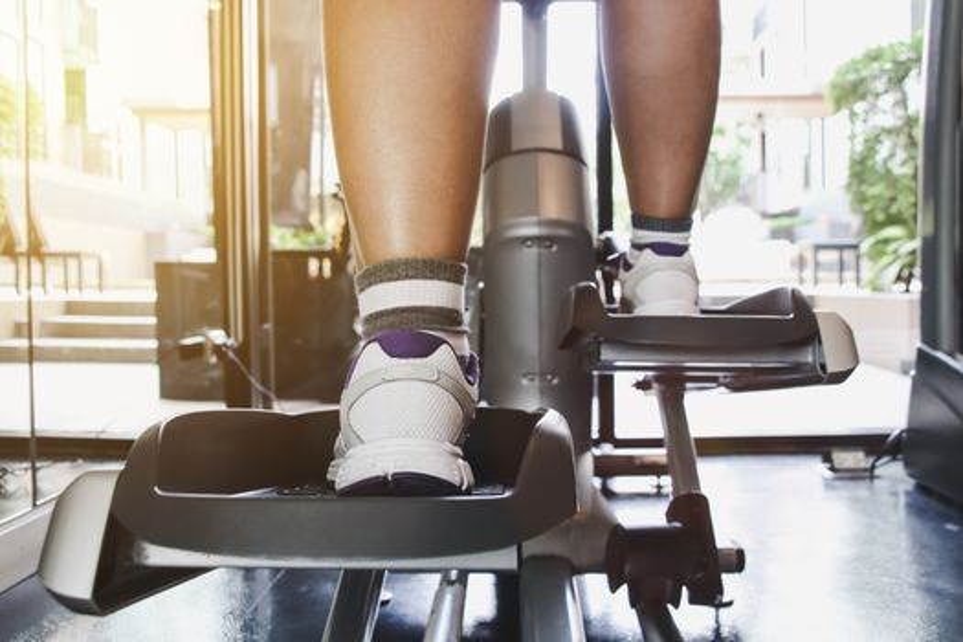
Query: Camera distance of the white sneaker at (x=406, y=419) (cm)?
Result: 79.9 centimetres
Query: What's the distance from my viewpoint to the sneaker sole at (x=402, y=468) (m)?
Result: 0.780 metres
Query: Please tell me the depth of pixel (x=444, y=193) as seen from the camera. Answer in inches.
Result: 33.6 inches
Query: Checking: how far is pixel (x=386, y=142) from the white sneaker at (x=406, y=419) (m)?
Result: 0.181 metres
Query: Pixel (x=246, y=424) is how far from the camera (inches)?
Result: 36.6 inches
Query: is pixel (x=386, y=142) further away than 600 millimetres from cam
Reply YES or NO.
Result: YES
